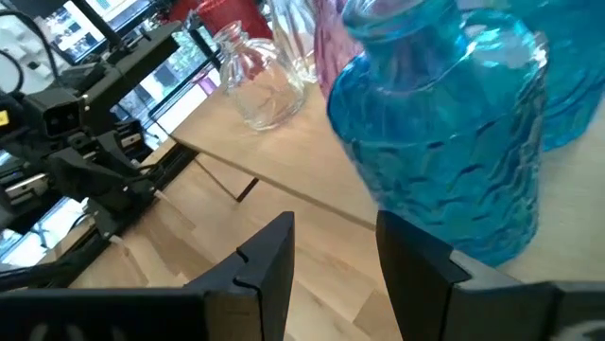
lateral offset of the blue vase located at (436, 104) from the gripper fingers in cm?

About 2.4 centimeters right, I think.

